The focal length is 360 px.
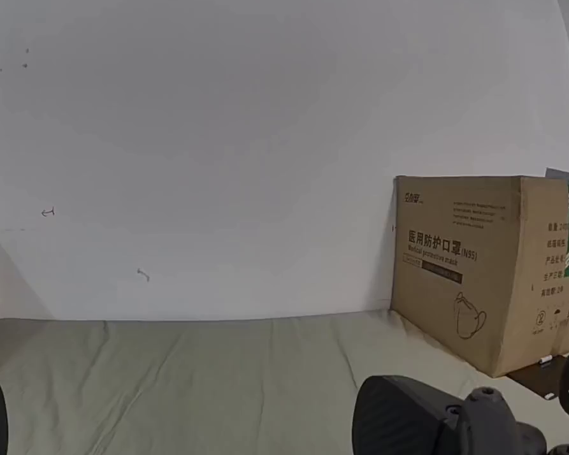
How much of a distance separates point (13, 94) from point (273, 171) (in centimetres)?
96.4

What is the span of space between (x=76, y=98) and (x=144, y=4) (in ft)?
1.371

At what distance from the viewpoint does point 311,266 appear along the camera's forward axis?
4.245 feet

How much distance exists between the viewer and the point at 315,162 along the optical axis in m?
1.256

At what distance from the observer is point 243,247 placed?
1222mm

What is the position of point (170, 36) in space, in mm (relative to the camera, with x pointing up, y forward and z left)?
(656, 1080, 355)

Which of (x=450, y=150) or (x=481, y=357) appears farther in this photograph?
(x=450, y=150)

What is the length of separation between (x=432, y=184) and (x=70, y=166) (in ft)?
3.899

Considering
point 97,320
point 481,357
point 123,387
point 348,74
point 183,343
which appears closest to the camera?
point 123,387

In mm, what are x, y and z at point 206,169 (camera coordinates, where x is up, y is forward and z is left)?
(190, 1161, 253)

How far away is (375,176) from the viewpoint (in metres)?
1.322

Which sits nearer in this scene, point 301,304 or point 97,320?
point 97,320

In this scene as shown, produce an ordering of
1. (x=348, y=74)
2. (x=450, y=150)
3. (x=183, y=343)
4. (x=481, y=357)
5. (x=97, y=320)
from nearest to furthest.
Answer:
(x=481, y=357), (x=183, y=343), (x=97, y=320), (x=348, y=74), (x=450, y=150)

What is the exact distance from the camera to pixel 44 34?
0.953 m

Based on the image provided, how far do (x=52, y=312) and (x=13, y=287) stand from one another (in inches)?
6.86

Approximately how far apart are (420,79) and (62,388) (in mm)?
1562

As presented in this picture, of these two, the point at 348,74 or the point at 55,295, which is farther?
the point at 348,74

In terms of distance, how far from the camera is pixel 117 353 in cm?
87.7

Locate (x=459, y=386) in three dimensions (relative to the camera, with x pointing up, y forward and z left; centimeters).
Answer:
(-37.1, 78.3, -44.3)

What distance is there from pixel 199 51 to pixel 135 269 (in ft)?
2.556

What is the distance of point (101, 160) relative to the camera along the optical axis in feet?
3.494

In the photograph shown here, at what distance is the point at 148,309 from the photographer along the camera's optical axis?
1159 mm

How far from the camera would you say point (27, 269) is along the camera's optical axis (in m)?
1.029
